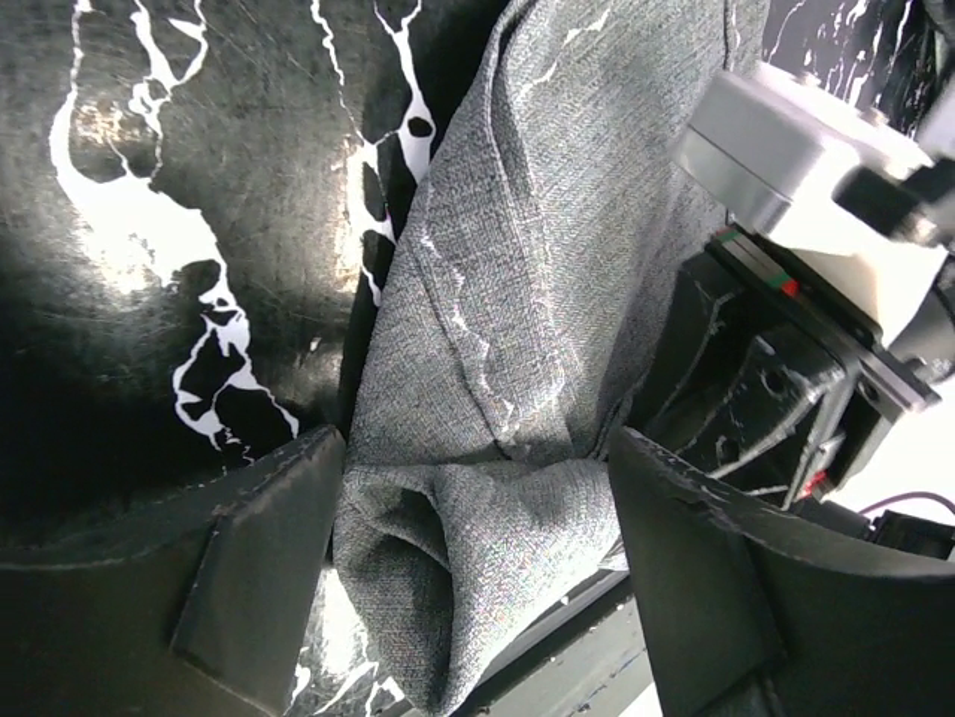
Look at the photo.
Prompt: Please check if the fingers are aligned to the cloth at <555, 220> within 0.85 inches. Return JSON.
Response: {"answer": false}

Prompt: What depth does the camera see the cloth at, in inches? Return JSON.
Response: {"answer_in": 6.9}

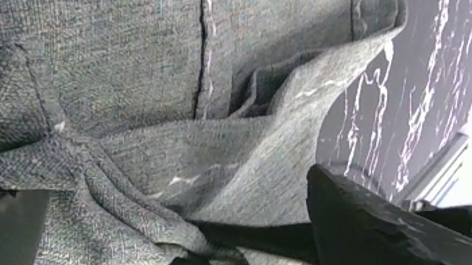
Prompt: What depth does the camera see the cloth at <151, 68> at, in inches? Return JSON.
Response: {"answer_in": 7.1}

